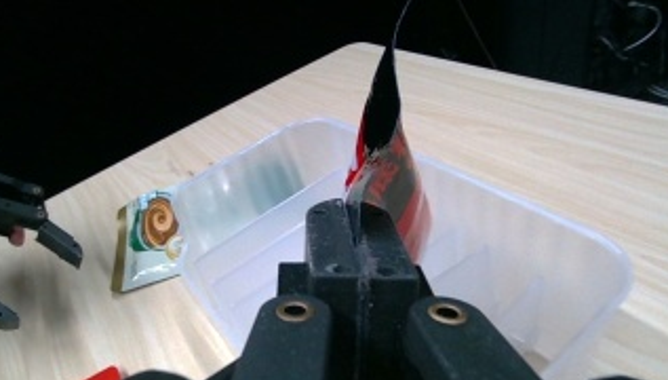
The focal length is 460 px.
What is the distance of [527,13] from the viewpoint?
4.197ft

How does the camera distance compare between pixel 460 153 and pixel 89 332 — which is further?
pixel 460 153

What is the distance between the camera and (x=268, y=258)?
0.280 meters

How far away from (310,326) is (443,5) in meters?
1.521

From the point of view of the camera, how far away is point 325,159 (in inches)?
13.47

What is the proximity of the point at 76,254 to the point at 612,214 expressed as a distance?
395 mm

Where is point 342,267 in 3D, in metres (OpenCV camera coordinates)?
(0.001, 0.013, 0.080)

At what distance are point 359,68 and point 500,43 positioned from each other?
92.5 cm

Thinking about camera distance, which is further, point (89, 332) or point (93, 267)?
point (93, 267)

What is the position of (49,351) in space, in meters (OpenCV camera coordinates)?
(-0.217, 0.123, 0.326)

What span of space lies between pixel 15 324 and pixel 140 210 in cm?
15.4

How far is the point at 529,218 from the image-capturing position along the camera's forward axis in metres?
0.222

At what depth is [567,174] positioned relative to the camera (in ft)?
1.220

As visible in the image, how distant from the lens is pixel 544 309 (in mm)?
239

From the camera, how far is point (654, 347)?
25.2cm

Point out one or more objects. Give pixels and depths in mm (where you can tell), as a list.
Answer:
- red pouch (386, 165)
- green pouch (148, 235): 393 mm
- clear tub (527, 256)

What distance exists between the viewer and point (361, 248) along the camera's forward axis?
0.087 metres

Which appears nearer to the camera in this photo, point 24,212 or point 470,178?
point 470,178
